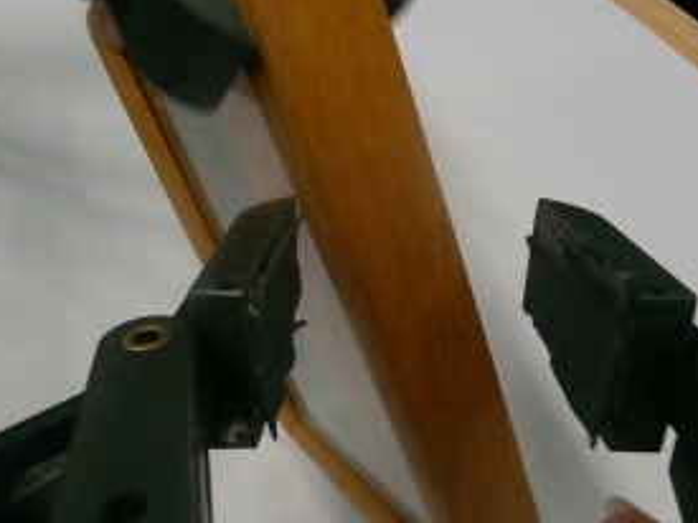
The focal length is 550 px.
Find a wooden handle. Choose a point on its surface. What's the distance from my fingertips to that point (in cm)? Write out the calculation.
Where the fingertips would meet: at (403, 250), depth ≈ 11.2 cm
Wooden handle: at (369, 206), depth ≈ 8.8 cm
Forward = object depth - fingertip depth = 8.8 - 11.2 = -2.4 cm
Right of the fingertips ≈ -0.7 cm
Down from the fingertips ≈ -0.8 cm
Straight-line distance = √(forward² + right² + down²) = √((-2.4)² + (-0.7)² + (-0.8)²) = 2.6 cm
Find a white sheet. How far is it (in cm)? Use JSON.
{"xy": [607, 105], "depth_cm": 37.9}
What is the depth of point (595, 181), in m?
0.329
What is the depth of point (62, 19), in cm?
39.4
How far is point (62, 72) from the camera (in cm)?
35.6
